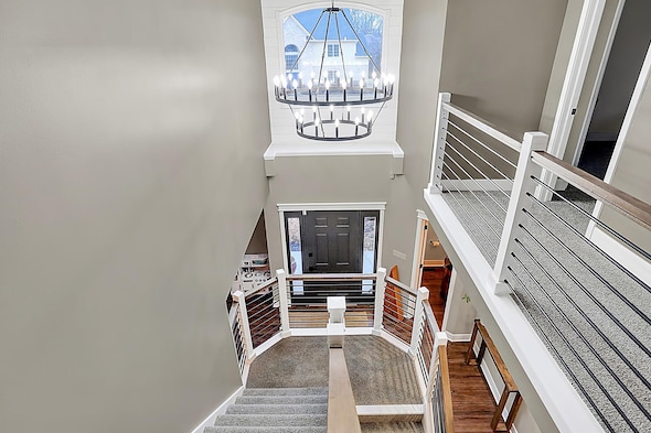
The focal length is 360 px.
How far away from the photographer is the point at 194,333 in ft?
9.32

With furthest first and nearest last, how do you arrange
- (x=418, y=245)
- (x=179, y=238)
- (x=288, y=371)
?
1. (x=418, y=245)
2. (x=288, y=371)
3. (x=179, y=238)

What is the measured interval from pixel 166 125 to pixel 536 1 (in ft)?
11.9

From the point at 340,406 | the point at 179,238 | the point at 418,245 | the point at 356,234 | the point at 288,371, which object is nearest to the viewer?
the point at 340,406

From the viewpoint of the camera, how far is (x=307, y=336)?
15.7 feet

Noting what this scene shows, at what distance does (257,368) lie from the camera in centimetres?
434

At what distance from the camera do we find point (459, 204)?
3.63 m

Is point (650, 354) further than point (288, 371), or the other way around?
point (288, 371)

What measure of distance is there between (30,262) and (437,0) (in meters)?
4.21

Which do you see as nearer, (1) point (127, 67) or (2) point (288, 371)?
(1) point (127, 67)

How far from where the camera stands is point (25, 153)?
1.28m

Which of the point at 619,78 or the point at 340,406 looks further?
the point at 619,78

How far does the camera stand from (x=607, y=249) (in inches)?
106

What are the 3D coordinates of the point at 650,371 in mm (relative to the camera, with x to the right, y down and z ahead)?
(1601, 767, 1744)

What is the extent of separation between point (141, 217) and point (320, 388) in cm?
284

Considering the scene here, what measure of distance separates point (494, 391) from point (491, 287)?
3400mm

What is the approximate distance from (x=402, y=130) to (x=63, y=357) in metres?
5.28

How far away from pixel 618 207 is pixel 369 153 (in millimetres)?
4541

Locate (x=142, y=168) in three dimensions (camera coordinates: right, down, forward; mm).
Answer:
(-1026, -271, 2077)

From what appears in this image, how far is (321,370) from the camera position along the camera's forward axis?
4.29 m

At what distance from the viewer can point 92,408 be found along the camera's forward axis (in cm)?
168

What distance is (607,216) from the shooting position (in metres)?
2.64

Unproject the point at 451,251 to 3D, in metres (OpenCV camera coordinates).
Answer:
(1.11, 0.31, 3.16)
